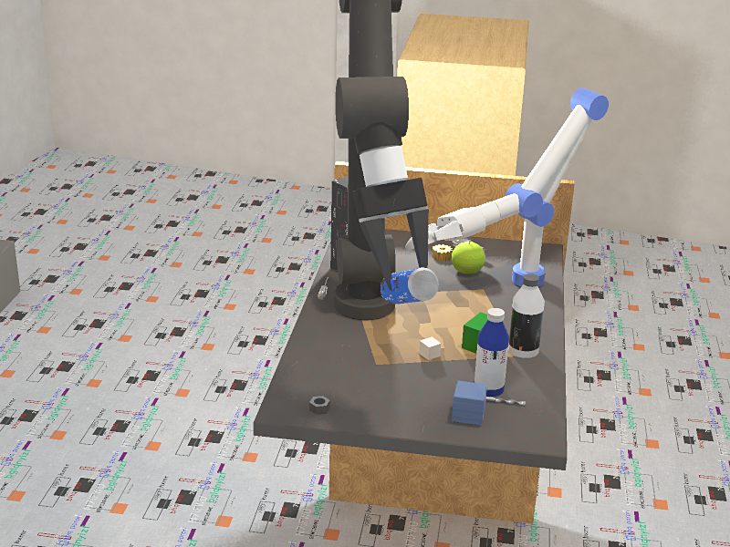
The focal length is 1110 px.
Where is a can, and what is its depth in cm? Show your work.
Location: (411, 286)
Edges: (407, 271), (412, 302)
Apparent size = sqrt((412 - 407)^2 + (302 - 271)^2) = 31 px
Physical size ≈ 5.1 cm
Distance = focal length * physical size / apparent size = 1110 * 5.1 / 31 = 182.6 cm
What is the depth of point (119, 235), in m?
4.588
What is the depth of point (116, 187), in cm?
504.8
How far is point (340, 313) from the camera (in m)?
2.291
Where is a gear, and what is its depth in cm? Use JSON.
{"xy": [442, 252], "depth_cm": 252.5}
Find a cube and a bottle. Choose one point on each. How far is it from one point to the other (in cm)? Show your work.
Cube: pixel (469, 403), depth ≈ 193.4 cm
Bottle: pixel (492, 353), depth ≈ 199.3 cm
Difference across the image ≈ 9.5 cm
Depth difference = 199.3 - 193.4 = 5.9 cm
Distance = sqrt(difference across the image^2 + depth difference^2) = sqrt(9.5^2 + 5.9^2) = 11.2 cm
